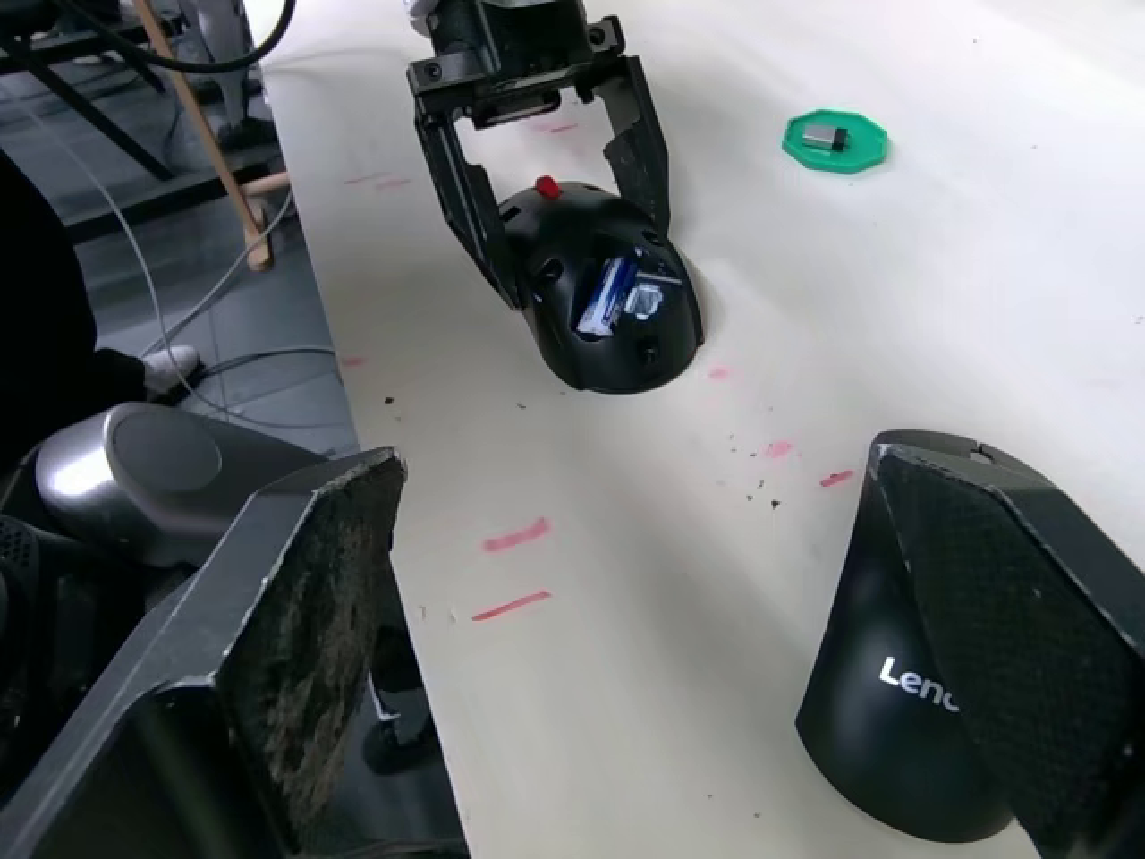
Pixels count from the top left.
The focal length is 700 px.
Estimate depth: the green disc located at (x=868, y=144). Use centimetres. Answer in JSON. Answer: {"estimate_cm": 31.0}
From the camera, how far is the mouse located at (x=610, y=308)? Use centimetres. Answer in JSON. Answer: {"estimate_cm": 23.6}
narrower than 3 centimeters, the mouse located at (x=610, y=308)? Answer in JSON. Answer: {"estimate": false}
